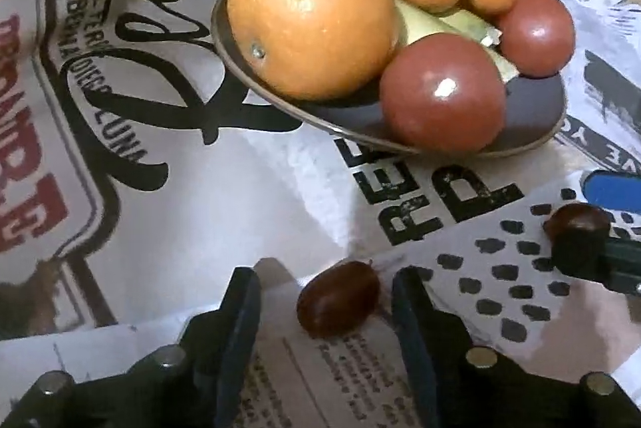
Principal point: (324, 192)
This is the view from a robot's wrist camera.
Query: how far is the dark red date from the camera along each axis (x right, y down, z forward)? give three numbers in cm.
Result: (0.3, 3.6, 11.5)
